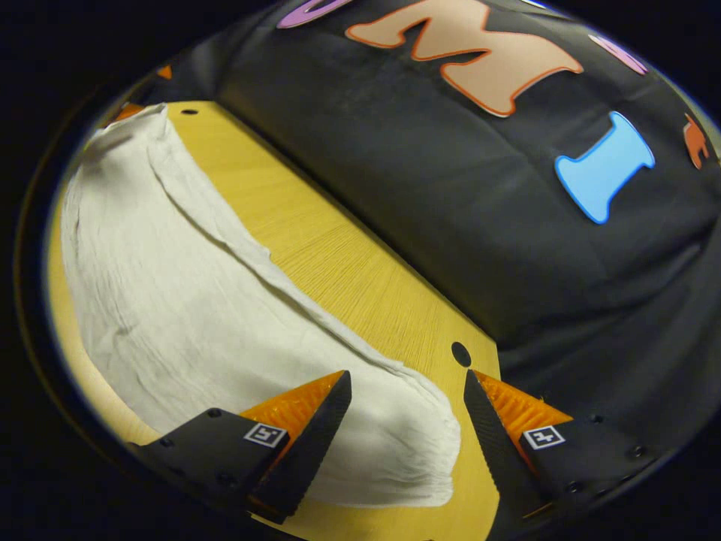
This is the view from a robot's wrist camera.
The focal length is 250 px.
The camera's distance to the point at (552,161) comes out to 273 mm.
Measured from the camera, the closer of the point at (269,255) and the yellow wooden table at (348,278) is the point at (269,255).
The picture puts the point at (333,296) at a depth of 300 mm.
